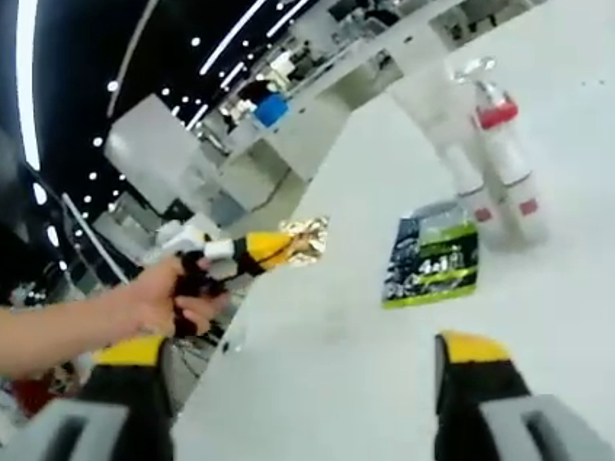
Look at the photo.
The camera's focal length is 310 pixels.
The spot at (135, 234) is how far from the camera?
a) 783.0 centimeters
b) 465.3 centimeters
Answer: b
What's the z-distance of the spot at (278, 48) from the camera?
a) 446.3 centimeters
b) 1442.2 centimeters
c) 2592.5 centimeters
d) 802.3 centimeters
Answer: a
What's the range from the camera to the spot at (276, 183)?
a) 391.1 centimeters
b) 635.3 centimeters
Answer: a
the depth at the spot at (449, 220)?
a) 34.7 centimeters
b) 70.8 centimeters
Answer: a
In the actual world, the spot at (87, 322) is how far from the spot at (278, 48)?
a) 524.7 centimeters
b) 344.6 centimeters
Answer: a
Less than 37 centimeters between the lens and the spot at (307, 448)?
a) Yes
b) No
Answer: a
